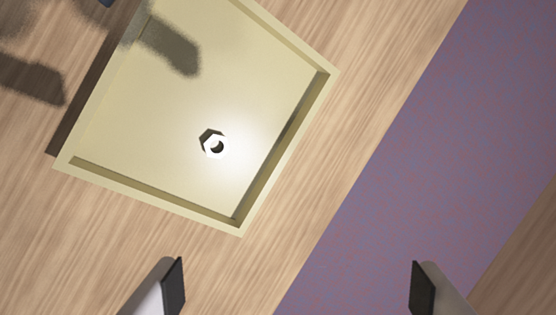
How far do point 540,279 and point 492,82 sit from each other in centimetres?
29.7

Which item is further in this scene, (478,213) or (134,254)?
(478,213)

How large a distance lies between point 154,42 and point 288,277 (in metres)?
0.268

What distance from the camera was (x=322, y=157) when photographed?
1.010 ft

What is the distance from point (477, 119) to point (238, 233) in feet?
1.077

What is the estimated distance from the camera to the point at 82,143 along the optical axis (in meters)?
0.222

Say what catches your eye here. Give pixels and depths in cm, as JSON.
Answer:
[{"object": "nut", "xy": [218, 152], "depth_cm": 25.5}, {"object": "tray", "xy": [193, 98], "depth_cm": 24.2}]

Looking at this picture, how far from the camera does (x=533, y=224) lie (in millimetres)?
472

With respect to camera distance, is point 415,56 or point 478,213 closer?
point 415,56

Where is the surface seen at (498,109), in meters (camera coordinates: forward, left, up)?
(0.390, -0.286, 0.062)

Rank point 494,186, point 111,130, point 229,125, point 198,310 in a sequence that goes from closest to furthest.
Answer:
1. point 111,130
2. point 229,125
3. point 198,310
4. point 494,186

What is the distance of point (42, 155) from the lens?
21.8cm

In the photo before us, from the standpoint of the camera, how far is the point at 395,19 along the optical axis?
0.294m

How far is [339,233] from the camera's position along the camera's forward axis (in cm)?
34.8

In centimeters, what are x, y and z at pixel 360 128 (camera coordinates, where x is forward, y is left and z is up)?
(31.5, -8.6, 3.1)

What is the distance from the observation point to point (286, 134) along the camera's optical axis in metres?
0.279

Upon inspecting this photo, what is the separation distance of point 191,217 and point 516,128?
17.36 inches

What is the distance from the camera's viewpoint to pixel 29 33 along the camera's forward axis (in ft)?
0.643
